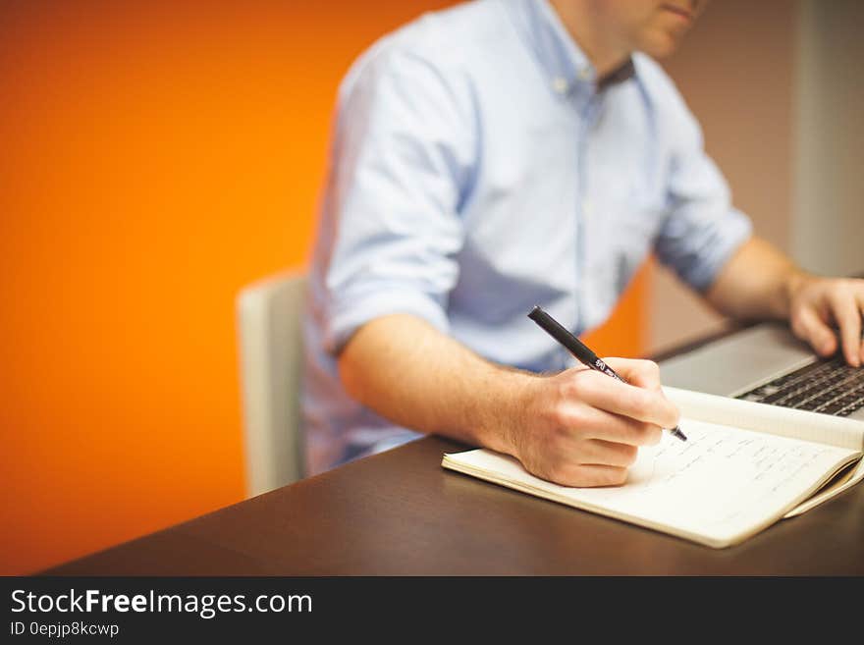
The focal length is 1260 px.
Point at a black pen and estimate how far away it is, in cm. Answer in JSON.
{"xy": [581, 351], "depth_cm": 71.0}
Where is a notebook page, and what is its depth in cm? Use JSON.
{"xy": [691, 481], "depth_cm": 68.7}
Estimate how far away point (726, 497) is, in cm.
66.6
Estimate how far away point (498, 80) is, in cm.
105.8
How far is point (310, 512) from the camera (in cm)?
67.6
